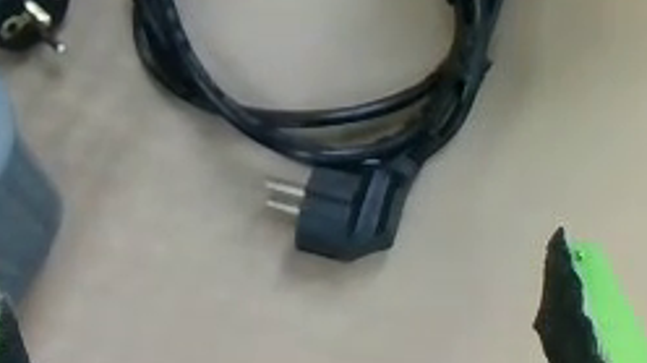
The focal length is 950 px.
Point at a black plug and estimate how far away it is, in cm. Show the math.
Location: (348, 207)
Edge pixels: (341, 167), (352, 258)
Size in pixels = √((352 - 341)² + (258 - 167)²) = 92 px
Real size ≈ 3.4 cm
Depth = focal length × real size / size in pixels = 950 × 3.4 / 92 = 35.1 cm
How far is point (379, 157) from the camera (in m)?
0.356
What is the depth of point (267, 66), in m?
0.387
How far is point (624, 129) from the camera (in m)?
0.386
